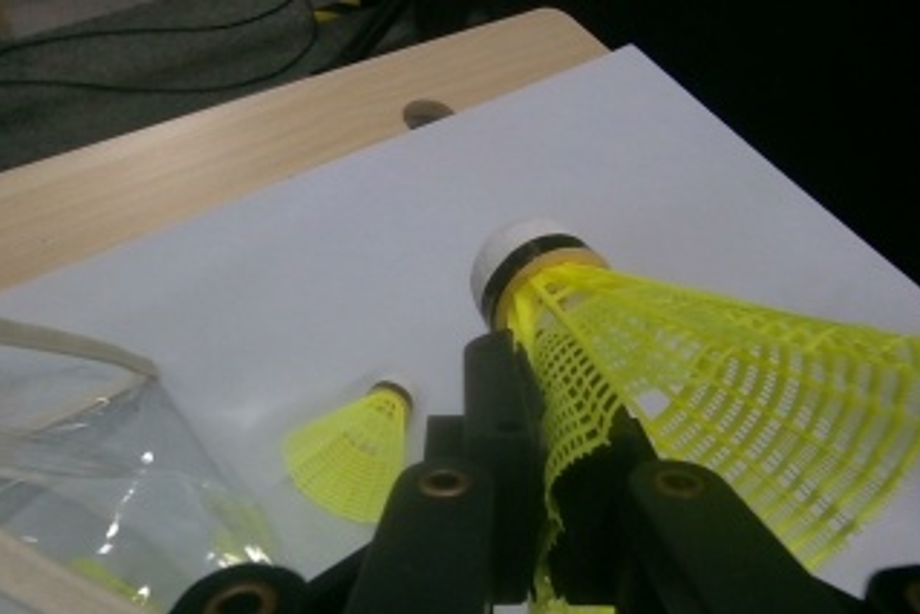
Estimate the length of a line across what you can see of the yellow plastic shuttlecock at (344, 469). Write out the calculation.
Actual span ~ 6.0 cm
Edges: (306, 492), (406, 434)
Apparent span = sqrt((406 - 306)**2 + (492 - 434)**2) = 116 px
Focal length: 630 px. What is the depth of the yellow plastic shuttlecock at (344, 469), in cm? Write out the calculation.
Depth = focal length * actual span / apparent span = 630 * 6.0 / 116 = 32.6 cm
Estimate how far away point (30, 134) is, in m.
1.20
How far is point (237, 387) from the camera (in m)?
0.34
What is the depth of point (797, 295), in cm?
50.1
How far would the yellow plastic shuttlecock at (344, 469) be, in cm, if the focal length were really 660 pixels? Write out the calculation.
Depth = focal length * actual span / apparent span = 660 * 6.0 / 116 = 34.1 cm
